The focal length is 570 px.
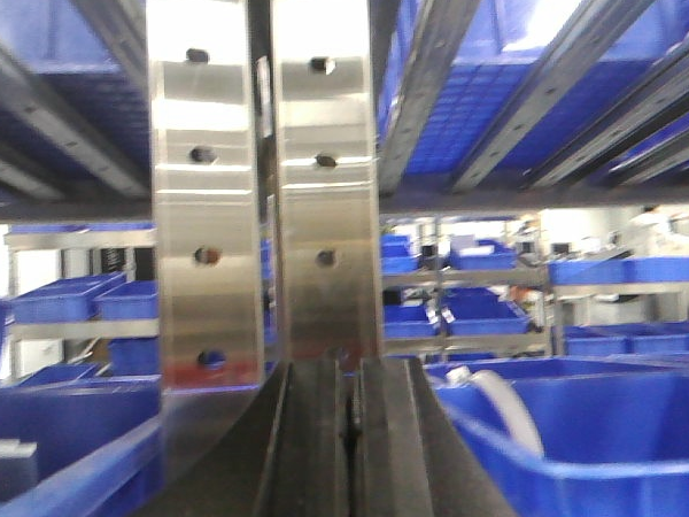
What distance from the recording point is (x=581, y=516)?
0.842ft

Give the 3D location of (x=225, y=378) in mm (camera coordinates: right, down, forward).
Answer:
(-55, 56, 267)

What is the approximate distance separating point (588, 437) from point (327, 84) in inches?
22.04

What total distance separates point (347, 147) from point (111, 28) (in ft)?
0.971

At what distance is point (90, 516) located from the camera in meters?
0.259

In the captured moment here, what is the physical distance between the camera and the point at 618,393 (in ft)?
2.182

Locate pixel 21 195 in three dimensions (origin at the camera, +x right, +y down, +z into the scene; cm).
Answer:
(-52.3, -10.2, 91.7)

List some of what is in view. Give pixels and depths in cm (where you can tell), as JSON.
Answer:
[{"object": "PVC pipe", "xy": [506, 408], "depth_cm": 59.8}, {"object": "blue bin", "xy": [581, 468]}]

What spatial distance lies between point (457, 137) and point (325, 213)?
62.6 cm

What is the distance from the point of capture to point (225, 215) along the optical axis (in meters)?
0.266

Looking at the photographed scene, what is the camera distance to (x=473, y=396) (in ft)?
2.149

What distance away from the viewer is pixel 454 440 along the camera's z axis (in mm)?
89

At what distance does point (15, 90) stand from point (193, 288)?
17.57 inches

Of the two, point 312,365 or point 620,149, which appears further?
point 620,149

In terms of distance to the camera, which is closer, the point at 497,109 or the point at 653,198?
the point at 497,109

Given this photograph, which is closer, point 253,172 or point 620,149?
point 253,172

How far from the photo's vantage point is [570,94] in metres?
0.714

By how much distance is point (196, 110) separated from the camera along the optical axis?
0.863ft
